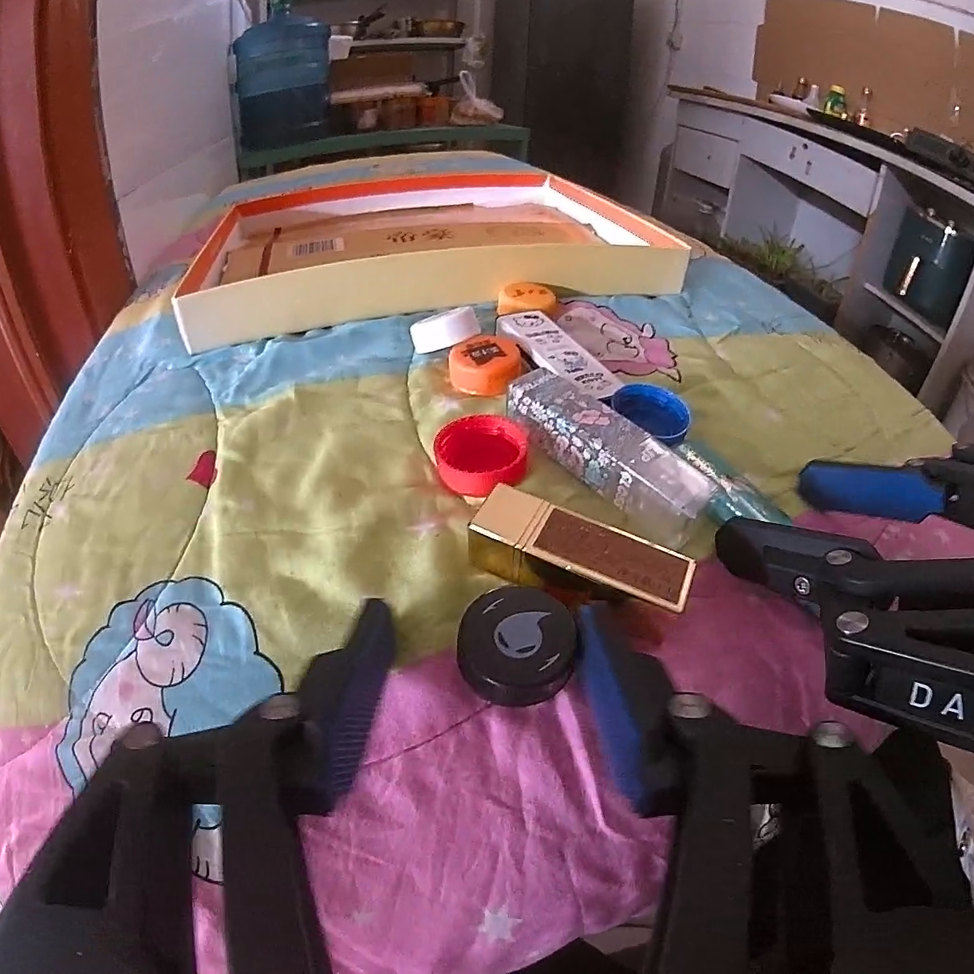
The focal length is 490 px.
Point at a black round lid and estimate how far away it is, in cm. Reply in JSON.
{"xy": [518, 636], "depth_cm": 11.3}
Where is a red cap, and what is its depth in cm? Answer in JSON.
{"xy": [479, 453], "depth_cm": 16.7}
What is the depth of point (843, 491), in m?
0.15
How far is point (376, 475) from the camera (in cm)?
16.4
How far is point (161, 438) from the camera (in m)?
0.17
